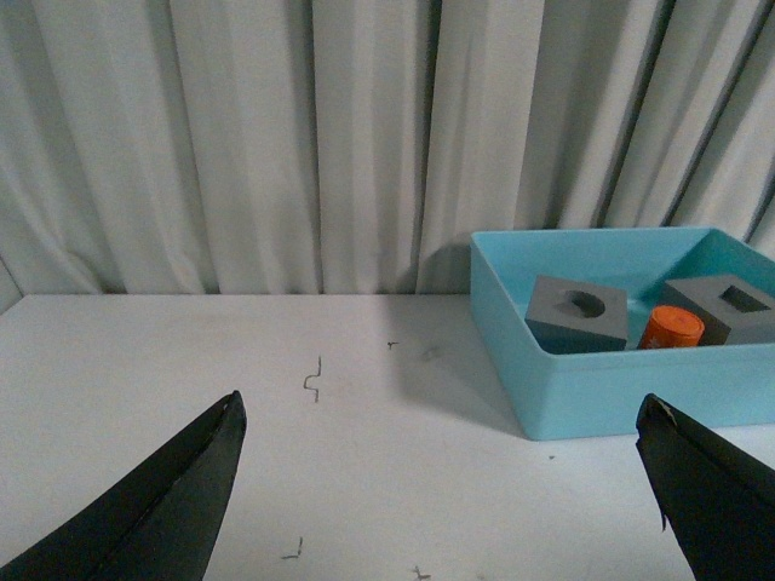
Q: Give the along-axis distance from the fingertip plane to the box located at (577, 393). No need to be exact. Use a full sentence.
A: Counting only the direction the gripper points, the box located at (577, 393) is ahead of the jaw tips by 22 cm.
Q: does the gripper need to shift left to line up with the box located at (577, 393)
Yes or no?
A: no
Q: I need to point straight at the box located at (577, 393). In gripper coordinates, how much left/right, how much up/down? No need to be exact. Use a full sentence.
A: To center the box located at (577, 393) on the tool axis, the gripper moves 15 cm right and 20 cm down.
